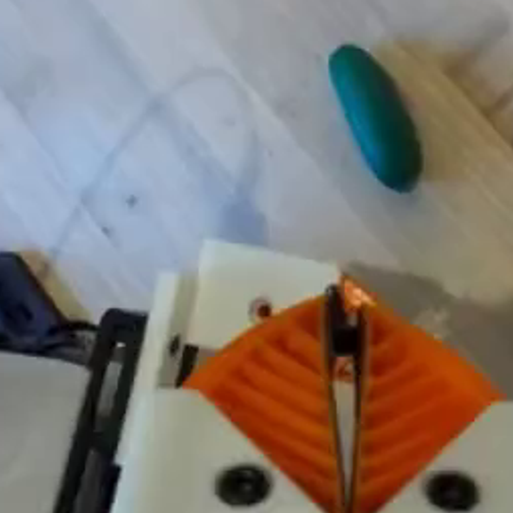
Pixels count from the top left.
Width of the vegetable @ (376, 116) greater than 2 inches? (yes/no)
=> No
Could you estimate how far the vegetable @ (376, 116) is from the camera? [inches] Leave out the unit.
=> 15.8
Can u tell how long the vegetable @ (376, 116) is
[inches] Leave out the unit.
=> 3.5
